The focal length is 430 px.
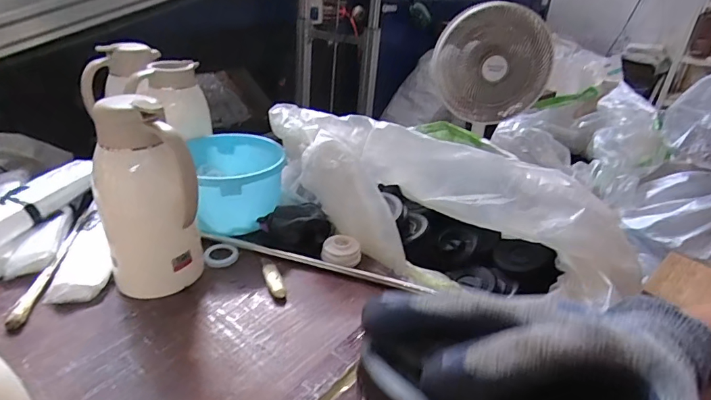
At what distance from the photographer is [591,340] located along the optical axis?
20.2cm

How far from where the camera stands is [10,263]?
678 millimetres

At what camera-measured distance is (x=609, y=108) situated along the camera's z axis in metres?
2.123

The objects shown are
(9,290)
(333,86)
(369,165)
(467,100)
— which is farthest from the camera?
(333,86)

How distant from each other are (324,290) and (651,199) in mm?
1319

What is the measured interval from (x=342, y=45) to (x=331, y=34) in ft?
0.712

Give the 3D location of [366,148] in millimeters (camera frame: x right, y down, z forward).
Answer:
(24, -108, 923)

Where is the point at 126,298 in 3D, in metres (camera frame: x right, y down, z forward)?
(-0.341, 0.147, 0.647)

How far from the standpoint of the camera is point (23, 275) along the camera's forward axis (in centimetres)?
66.2

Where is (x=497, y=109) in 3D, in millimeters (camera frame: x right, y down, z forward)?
(469, -299, 1439)

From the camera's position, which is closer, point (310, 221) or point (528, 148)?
point (310, 221)

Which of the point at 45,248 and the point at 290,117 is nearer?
the point at 45,248

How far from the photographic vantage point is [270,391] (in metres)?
0.519

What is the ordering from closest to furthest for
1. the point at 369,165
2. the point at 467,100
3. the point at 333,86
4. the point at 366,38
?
the point at 369,165 → the point at 467,100 → the point at 366,38 → the point at 333,86

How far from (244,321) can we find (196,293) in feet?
0.349

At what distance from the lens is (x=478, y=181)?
3.008 ft

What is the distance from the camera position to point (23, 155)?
1.702 m

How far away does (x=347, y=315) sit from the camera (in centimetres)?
64.1

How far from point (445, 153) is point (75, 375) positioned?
695mm

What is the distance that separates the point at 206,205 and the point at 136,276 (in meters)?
0.169

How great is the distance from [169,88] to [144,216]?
1.132 feet

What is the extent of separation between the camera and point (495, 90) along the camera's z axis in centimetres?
140.7

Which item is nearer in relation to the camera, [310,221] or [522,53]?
[310,221]
